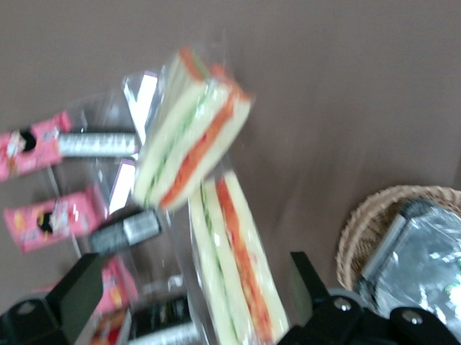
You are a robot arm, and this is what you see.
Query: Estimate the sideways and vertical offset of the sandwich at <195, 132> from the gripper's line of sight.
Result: 0.7 centimetres to the left; 5.2 centimetres up
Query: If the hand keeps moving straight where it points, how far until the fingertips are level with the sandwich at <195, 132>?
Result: about 8.0 centimetres
